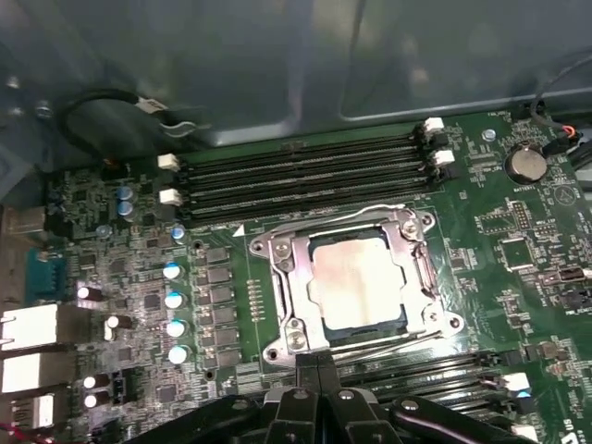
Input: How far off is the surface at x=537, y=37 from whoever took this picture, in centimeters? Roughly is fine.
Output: It's about 17 centimeters away.
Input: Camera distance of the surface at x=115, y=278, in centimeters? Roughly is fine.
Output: Depth: 19 centimeters.
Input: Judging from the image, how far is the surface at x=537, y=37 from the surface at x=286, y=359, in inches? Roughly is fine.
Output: About 8 inches apart.
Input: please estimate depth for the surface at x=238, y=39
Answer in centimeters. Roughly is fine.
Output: It's roughly 15 centimeters from the lens.
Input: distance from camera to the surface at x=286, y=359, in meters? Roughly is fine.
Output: It's 0.18 meters away.
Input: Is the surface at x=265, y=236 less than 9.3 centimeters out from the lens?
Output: No
